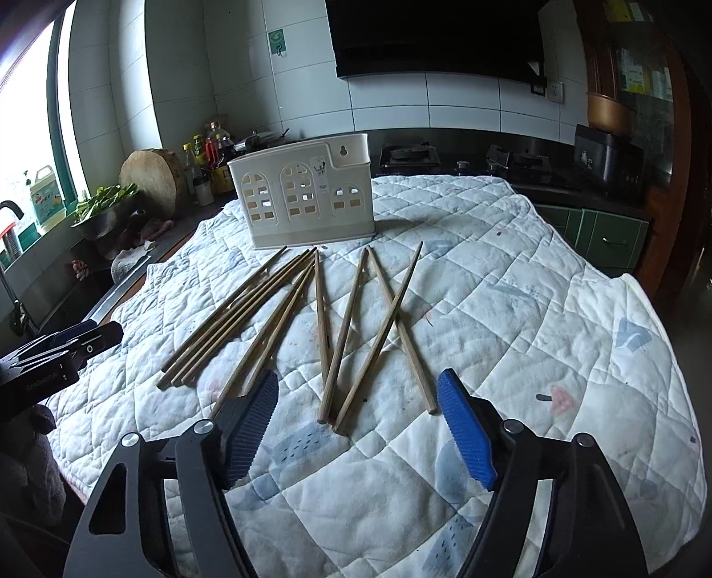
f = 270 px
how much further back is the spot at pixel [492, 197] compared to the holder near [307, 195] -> 13.0cm
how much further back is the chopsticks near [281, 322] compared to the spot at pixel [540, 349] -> 6.0cm
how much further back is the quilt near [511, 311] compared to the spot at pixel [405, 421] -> 6.3cm
